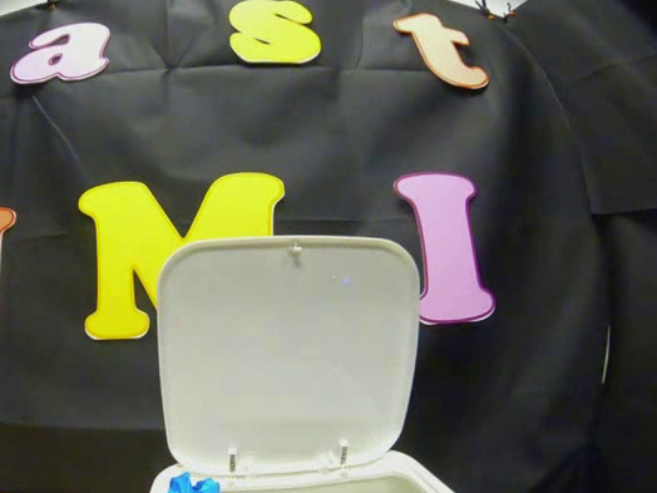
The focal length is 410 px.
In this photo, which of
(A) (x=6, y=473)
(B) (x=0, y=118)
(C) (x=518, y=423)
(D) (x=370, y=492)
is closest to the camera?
(D) (x=370, y=492)

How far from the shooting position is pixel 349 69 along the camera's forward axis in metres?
0.778

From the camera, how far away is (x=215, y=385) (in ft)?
0.811

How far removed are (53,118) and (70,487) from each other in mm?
752

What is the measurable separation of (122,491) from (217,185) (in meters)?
0.600

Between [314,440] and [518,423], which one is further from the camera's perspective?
[518,423]

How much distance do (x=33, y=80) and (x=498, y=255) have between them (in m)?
0.955

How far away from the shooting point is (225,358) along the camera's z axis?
0.251 meters

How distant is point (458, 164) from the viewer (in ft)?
2.444

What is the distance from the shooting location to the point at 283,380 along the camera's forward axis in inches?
10.33

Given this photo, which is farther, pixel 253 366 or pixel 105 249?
pixel 105 249

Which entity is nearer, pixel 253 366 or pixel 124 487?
pixel 253 366

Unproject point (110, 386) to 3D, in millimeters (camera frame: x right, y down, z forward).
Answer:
(-321, 234, 499)

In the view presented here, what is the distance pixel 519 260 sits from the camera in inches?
28.78

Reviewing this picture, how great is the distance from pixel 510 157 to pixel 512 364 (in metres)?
0.459

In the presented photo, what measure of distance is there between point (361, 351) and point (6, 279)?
1.886ft

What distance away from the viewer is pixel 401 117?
2.491 ft

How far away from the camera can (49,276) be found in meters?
0.520

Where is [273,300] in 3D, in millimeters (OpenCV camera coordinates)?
(-36, 41, 263)

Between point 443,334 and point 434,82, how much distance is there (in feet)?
1.929

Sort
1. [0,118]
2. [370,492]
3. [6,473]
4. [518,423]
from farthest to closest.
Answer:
1. [518,423]
2. [0,118]
3. [6,473]
4. [370,492]

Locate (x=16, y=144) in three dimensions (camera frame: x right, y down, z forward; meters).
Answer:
(-0.523, -0.253, 0.551)

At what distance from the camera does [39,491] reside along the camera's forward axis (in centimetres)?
40.8
